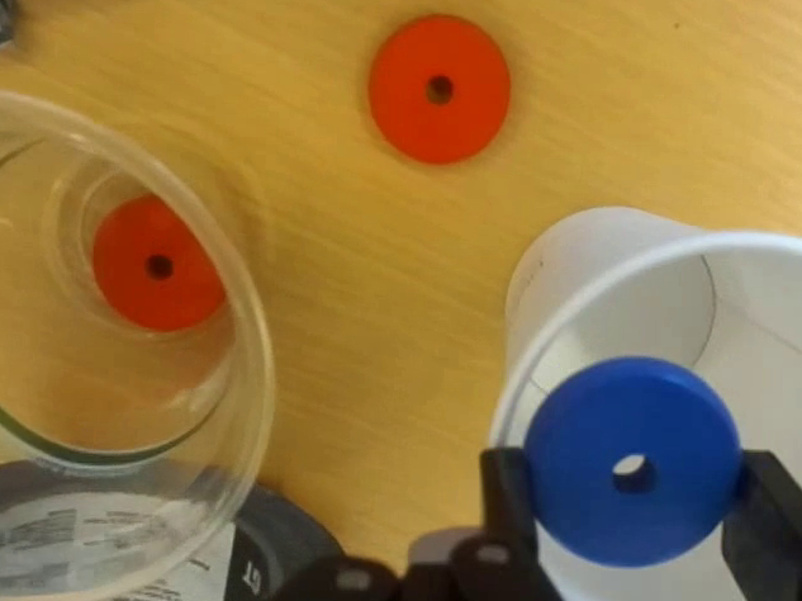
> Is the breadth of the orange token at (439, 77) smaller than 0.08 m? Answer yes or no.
Yes.
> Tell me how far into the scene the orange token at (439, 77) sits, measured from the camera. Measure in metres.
About 0.242 m.
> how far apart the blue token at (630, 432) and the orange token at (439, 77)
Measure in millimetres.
About 124 mm.
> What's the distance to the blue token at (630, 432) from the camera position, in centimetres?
About 16.1 cm.
